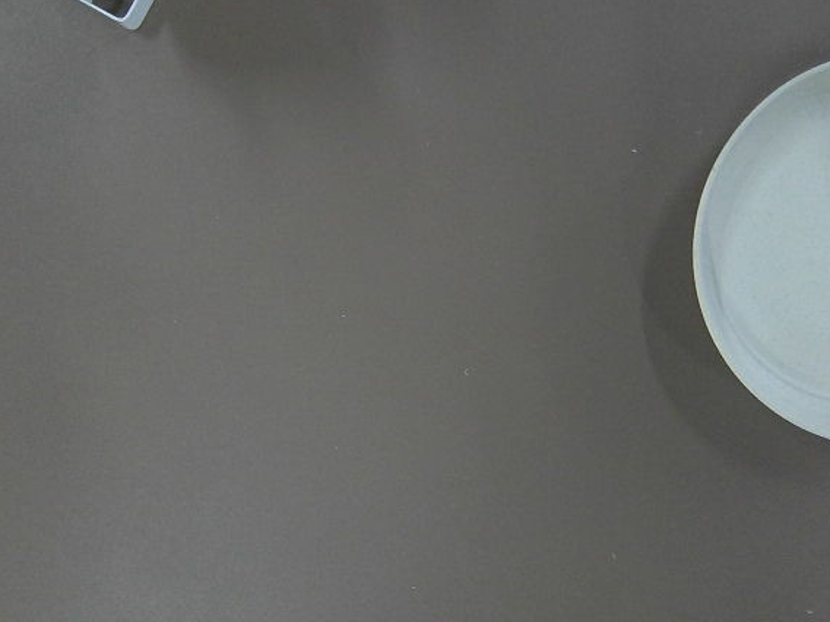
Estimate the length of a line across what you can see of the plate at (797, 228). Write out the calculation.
Real size: about 17.4 cm
Edges: (795, 78), (795, 424)
Size in pixels = 424 - 78 = 346 px
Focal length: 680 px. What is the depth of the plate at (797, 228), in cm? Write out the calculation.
Distance from the camera = focal length * real size / size in pixels = 680 * 17.4 / 346 = 34.2 cm
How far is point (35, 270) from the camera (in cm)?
37.3
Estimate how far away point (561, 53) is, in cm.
36.6
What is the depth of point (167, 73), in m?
0.370
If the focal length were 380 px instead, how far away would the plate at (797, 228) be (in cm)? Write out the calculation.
Distance from the camera = focal length * real size / size in pixels = 380 * 17.4 / 346 = 19.1 cm
